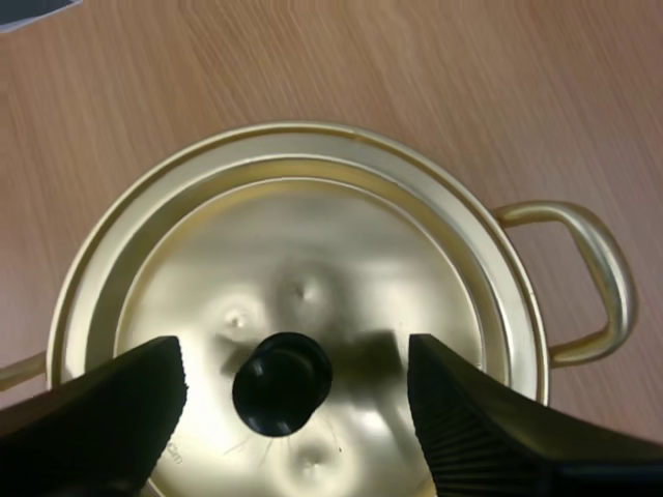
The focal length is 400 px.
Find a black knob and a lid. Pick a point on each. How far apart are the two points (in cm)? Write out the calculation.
Black knob: at (282, 383), depth ≈ 11.4 cm
Lid: at (321, 232), depth ≈ 15.2 cm
Offset in the image plane ≈ 4.5 cm
Depth offset = 15.2 - 11.4 = 3.8 cm
Distance = sqrt(offset in the image plane^2 + depth offset^2) = sqrt(4.5^2 + 3.8^2) = 5.9 cm
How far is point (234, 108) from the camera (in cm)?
22.5
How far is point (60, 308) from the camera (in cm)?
15.1
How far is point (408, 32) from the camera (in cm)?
22.0
